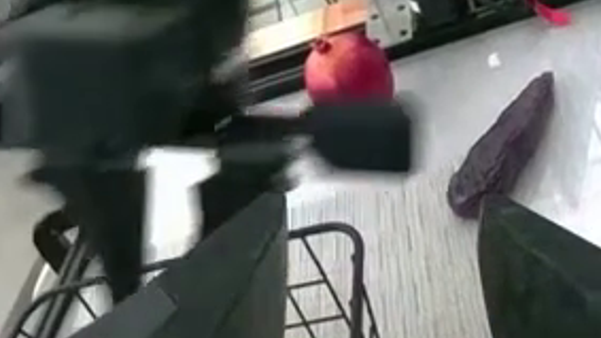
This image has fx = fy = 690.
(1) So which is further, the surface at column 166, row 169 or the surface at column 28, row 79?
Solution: the surface at column 166, row 169
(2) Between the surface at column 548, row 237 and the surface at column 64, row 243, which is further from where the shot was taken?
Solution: the surface at column 64, row 243
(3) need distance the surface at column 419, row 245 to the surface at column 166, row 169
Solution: roughly 319 millimetres
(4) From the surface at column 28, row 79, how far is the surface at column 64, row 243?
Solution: roughly 516 millimetres
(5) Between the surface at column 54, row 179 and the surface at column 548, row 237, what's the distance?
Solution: roughly 188 millimetres
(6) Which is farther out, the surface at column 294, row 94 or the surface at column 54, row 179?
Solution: the surface at column 294, row 94
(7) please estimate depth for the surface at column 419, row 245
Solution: roughly 496 millimetres
